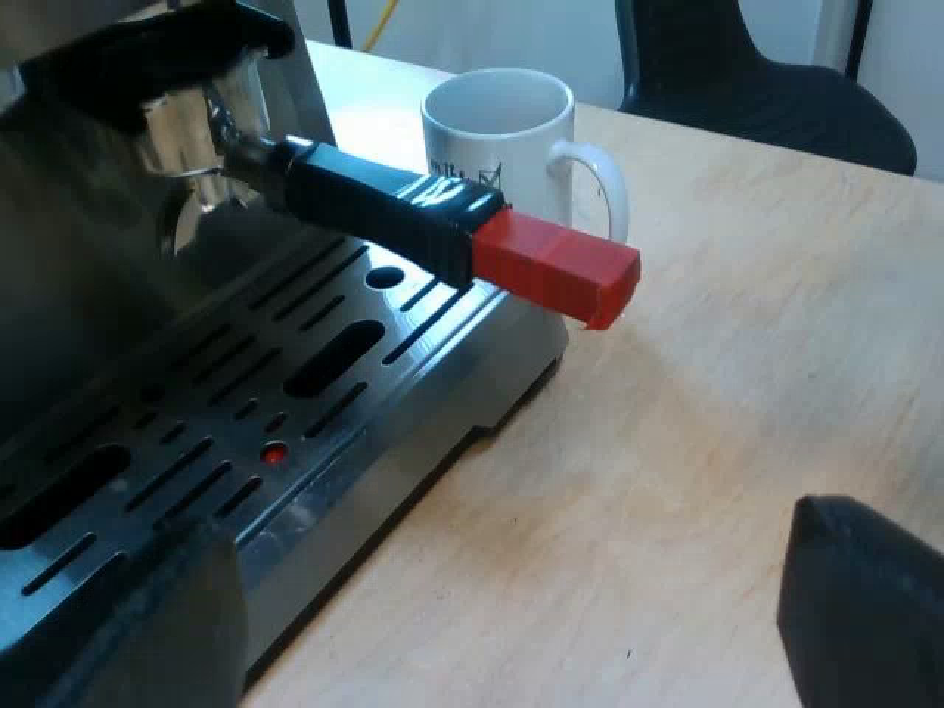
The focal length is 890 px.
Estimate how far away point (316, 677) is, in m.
0.332
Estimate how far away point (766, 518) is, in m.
0.377
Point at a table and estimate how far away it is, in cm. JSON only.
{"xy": [767, 384], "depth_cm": 43.7}
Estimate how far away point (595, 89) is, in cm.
132.8
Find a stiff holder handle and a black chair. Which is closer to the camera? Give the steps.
Stiff holder handle: at (391, 210), depth ≈ 27.4 cm
Black chair: at (752, 81), depth ≈ 105.4 cm
Compare the depths: 27.4 < 105.4
Closer: stiff holder handle
